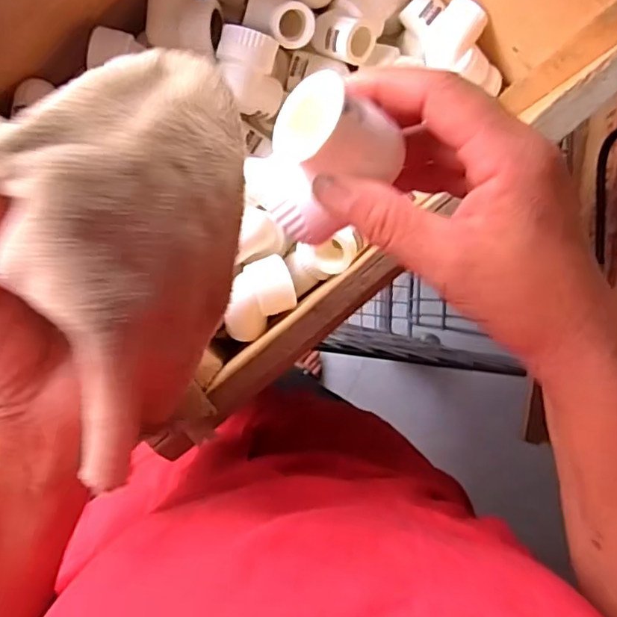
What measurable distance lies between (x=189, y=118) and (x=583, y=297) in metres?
0.17

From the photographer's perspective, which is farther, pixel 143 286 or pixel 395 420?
pixel 395 420

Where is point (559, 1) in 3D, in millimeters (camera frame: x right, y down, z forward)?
(170, -209, 387)

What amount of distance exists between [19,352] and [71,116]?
0.308ft

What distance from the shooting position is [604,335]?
0.705 ft

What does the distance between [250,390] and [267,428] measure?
0.07 m

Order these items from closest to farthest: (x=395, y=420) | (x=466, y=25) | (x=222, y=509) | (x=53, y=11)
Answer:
(x=222, y=509) → (x=53, y=11) → (x=466, y=25) → (x=395, y=420)

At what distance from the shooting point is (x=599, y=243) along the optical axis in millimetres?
471

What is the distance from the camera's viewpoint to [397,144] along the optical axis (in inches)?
8.96

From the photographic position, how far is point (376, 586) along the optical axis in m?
0.23

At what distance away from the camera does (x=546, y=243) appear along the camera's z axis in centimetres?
20.4

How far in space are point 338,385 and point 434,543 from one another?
1146 millimetres

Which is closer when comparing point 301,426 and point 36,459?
point 36,459

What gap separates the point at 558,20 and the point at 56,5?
1.154 feet

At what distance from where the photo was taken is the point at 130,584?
0.749 ft

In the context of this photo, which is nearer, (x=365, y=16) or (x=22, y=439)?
(x=22, y=439)

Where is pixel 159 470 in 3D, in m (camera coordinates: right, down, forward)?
(-0.092, 0.099, 0.349)

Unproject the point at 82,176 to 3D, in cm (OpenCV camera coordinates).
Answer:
(-7.5, -4.4, 18.1)

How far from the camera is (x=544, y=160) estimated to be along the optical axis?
0.660 feet

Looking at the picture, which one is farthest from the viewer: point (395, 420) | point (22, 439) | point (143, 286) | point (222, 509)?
point (395, 420)

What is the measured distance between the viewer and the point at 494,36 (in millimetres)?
468

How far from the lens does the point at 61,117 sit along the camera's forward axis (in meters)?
0.19

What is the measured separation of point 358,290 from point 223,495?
0.416 ft
